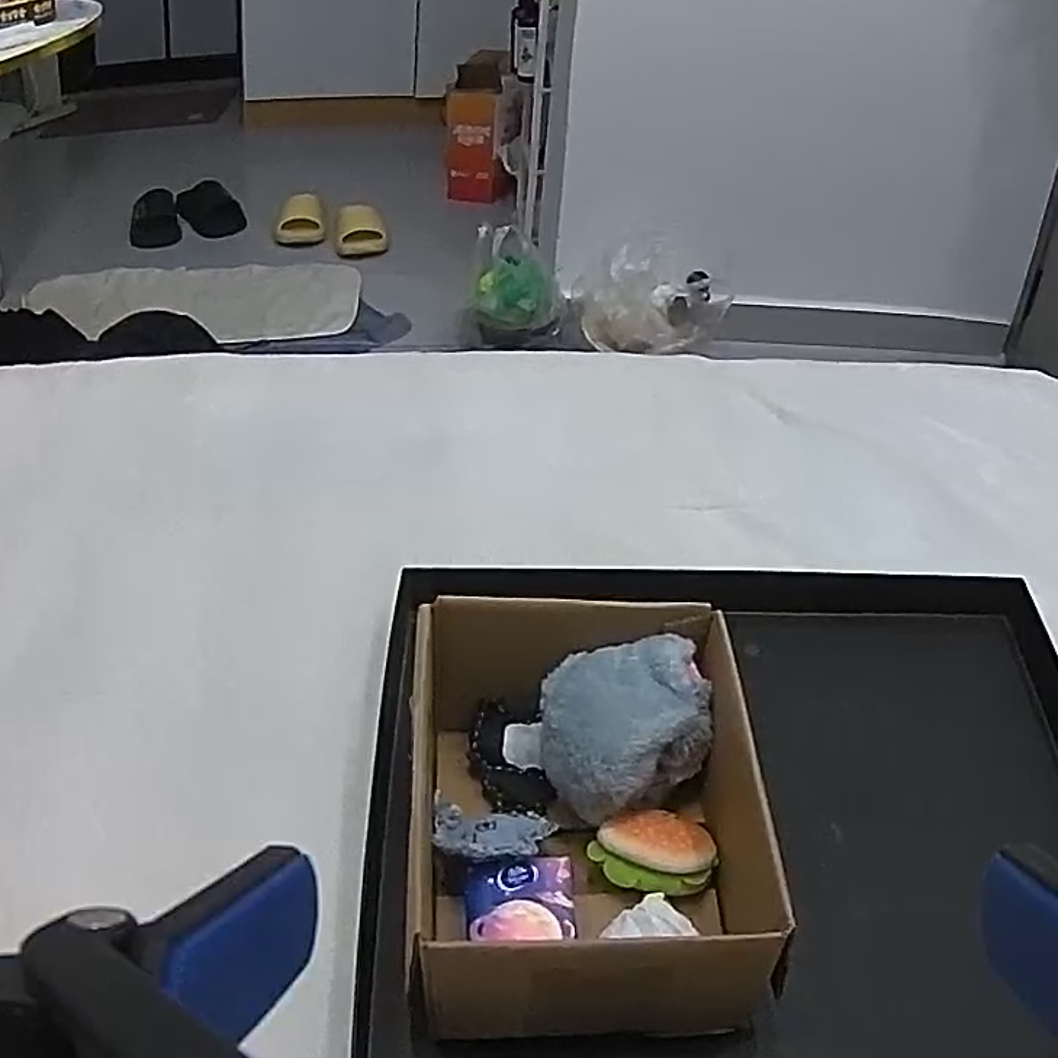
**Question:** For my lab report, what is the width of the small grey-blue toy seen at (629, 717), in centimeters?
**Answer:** 7.6 centimeters.

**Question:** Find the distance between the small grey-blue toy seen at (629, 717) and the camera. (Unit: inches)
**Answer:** 18.4 inches.

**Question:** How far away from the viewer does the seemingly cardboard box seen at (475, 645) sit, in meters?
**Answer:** 0.501 meters.

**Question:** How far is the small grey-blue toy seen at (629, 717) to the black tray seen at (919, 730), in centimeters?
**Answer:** 19.3 centimeters.

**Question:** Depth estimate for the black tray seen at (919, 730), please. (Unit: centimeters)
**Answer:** 57.9 centimeters.

